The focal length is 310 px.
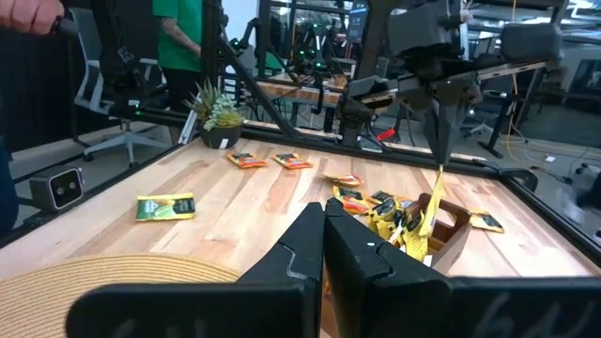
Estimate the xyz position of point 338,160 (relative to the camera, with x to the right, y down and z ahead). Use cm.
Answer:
(9.3, -1.5, 71.5)

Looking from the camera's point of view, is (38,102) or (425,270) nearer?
(425,270)

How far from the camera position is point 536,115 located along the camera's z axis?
4392 millimetres

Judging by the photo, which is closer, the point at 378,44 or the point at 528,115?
the point at 378,44

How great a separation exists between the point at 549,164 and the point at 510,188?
14.747ft

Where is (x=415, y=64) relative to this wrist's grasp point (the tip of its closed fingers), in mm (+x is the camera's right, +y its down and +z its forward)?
(102, -117, 186)

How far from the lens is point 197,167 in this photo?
58.2 centimetres

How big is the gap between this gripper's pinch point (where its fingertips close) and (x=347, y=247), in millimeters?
35

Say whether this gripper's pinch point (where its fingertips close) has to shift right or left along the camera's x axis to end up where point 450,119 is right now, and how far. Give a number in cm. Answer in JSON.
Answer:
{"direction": "right", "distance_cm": 13.1}

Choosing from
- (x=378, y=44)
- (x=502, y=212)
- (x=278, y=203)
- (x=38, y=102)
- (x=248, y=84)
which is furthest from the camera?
(x=38, y=102)

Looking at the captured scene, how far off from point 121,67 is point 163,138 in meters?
2.285

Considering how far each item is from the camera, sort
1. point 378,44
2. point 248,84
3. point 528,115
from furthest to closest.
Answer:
point 528,115 > point 248,84 > point 378,44

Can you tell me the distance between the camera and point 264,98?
2.428 feet

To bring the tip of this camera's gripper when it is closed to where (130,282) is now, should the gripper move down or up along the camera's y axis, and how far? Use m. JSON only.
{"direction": "down", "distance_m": 0.097}

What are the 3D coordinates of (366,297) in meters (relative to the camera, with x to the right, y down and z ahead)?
(0.014, 0.027, 0.064)

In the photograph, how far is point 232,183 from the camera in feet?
1.758

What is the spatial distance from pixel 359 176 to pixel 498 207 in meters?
0.268

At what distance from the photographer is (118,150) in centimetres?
274.8

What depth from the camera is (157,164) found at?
568mm

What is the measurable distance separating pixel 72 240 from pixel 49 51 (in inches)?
108.86

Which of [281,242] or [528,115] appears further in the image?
[528,115]

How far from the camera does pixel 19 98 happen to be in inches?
89.27

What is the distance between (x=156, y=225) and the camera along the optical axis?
394mm

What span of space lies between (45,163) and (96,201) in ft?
8.355

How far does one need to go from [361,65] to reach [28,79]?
274.1 cm

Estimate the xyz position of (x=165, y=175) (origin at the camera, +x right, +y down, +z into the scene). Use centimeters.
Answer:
(-23.2, 1.5, 53.4)

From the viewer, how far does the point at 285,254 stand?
6.8cm
